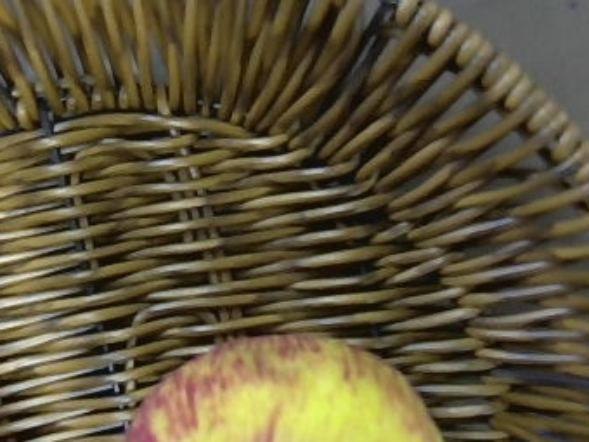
Question: hey which is further back, pixel 104,108 or pixel 217,425
Return JSON.
Answer: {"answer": "pixel 104,108"}

Question: Depth reading at pixel 71,143? (Unit: cm) Return JSON.
Answer: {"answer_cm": 18.9}

Question: Say which is more distant from the camera: pixel 198,16 or pixel 70,434. Return JSON.
Answer: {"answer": "pixel 70,434"}

Question: Along the viewing direction, how far away is pixel 54,91? (Unit: cm) Return JSON.
Answer: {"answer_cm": 18.3}

Question: What is the depth value of pixel 475,307? (Unit: cm) Return JSON.
Answer: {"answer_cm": 19.0}

